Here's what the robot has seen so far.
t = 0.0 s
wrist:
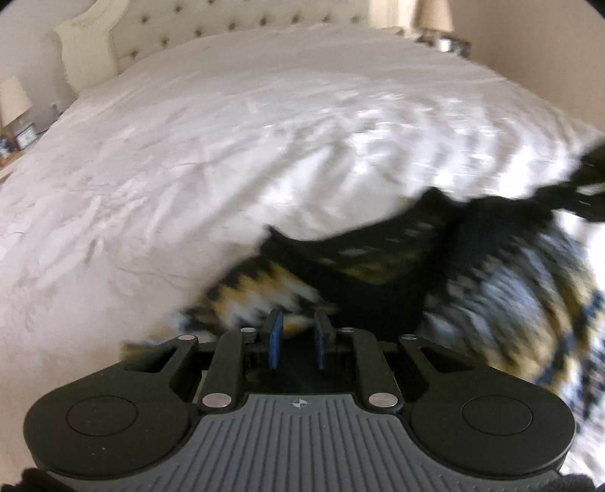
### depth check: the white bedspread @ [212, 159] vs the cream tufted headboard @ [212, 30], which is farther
cream tufted headboard

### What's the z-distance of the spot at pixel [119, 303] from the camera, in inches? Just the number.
7.7

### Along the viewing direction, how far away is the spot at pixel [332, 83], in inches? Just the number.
21.6

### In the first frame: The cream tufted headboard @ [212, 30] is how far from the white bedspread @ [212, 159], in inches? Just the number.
42.8

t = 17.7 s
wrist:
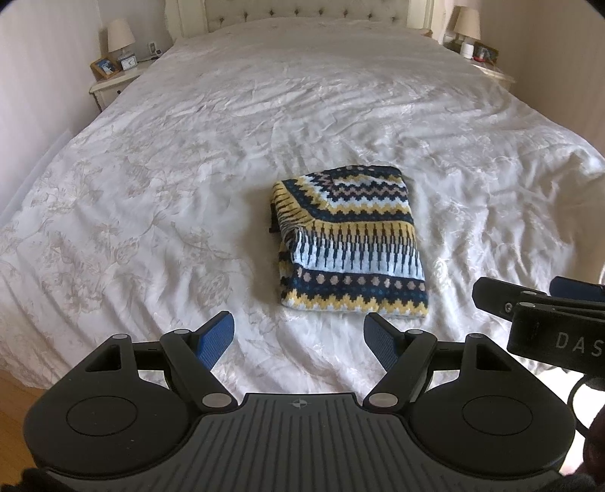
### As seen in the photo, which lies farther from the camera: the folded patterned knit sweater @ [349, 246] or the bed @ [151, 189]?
bed

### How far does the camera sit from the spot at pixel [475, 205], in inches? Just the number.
17.8

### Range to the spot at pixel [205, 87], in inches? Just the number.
30.3

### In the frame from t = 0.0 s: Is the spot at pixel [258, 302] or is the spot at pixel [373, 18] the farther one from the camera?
spot at pixel [373, 18]

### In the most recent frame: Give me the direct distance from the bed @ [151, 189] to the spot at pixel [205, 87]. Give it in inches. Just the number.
20.0

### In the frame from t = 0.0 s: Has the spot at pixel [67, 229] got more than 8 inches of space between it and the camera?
Yep

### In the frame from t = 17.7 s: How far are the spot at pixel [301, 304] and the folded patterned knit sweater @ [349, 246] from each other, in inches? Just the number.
4.0

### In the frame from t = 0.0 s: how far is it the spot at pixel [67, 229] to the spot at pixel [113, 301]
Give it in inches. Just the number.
6.6

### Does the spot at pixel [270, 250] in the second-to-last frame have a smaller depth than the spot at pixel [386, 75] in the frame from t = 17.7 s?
Yep

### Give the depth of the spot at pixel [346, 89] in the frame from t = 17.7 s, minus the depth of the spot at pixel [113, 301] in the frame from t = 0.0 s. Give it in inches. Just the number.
20.8

